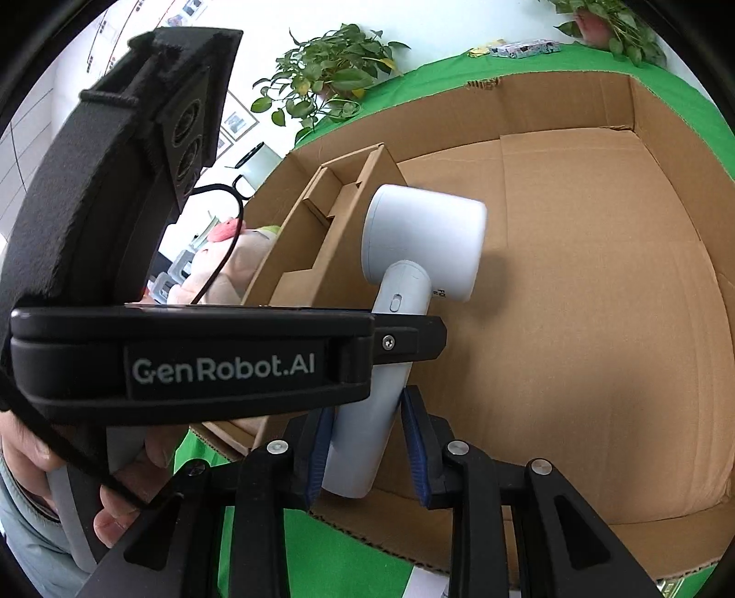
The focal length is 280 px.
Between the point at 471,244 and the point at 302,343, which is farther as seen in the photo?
the point at 471,244

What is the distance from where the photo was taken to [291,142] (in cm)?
128.1

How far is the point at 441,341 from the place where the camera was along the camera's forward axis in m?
0.12

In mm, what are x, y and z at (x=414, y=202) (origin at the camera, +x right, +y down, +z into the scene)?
(23, -59, 132)

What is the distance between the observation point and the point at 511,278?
18.1cm

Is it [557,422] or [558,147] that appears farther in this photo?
[558,147]

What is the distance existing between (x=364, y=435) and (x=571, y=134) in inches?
14.24

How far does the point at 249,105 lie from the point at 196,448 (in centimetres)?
158.9

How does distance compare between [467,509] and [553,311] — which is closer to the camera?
[467,509]

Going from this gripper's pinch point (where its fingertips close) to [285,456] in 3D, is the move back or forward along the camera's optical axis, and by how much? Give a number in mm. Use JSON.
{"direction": "back", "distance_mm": 53}

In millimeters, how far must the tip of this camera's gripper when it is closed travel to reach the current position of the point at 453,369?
69

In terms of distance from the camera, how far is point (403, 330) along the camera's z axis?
100mm

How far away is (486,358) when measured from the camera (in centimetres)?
16.5

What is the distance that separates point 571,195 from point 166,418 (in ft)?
0.93

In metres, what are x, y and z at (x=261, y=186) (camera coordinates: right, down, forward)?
(-0.149, -0.184, 0.341)

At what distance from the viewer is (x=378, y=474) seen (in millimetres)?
159

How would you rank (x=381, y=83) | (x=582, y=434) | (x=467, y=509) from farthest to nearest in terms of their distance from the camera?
(x=381, y=83)
(x=582, y=434)
(x=467, y=509)

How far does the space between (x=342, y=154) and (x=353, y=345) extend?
372 mm

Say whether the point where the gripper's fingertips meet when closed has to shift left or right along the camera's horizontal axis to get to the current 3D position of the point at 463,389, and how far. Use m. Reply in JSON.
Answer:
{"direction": "right", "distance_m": 0.057}

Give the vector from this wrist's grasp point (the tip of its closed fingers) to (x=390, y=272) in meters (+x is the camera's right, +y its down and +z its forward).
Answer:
(0.009, -0.059, 0.006)

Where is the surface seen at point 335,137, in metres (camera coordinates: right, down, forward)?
(-0.047, -0.252, 0.331)

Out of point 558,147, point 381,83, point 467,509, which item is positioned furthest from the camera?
point 381,83

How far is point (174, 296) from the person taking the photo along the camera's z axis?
0.708ft

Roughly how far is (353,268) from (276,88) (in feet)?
3.76

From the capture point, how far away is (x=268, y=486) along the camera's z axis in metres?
0.06

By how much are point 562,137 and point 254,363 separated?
359 mm

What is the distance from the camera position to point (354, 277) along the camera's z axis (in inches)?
7.92
